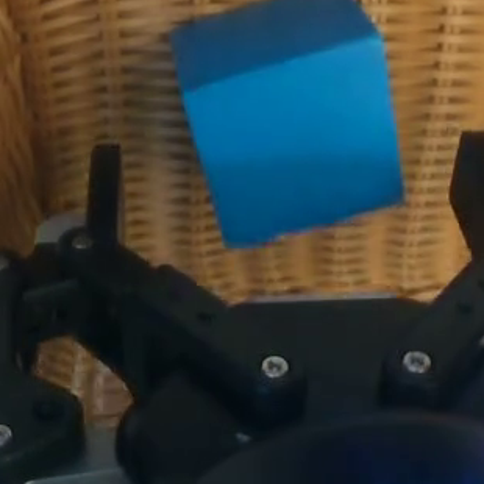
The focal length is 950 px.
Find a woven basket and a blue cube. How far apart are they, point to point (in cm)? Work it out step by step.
Woven basket: at (17, 19), depth: about 27.3 cm
Blue cube: at (284, 86), depth: about 23.1 cm
Difference across the image: about 7.7 cm
Depth difference = 27.3 - 23.1 = 4.2 cm
Straight-line distance = sqrt(difference across the image^2 + depth difference^2) = sqrt(7.7^2 + 4.2^2) = 8.8 cm
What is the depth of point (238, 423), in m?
0.138
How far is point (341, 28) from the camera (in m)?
0.234
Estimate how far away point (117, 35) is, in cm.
27.6
